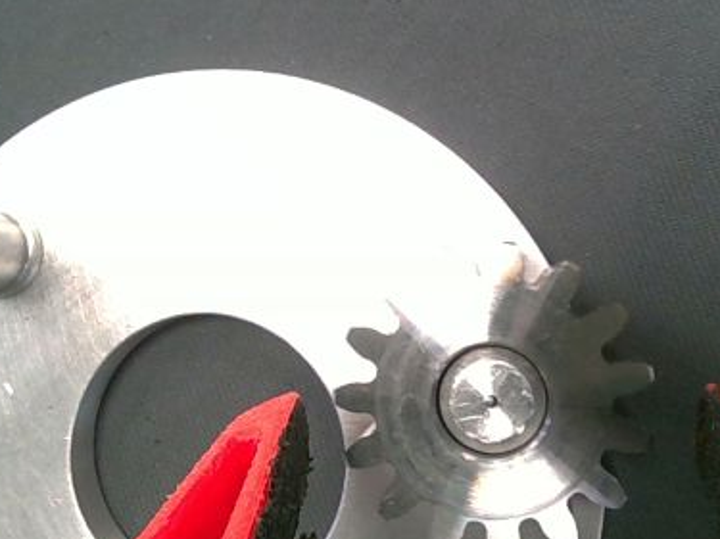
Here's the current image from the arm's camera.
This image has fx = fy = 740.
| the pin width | 14 mm |
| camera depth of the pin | 93 mm |
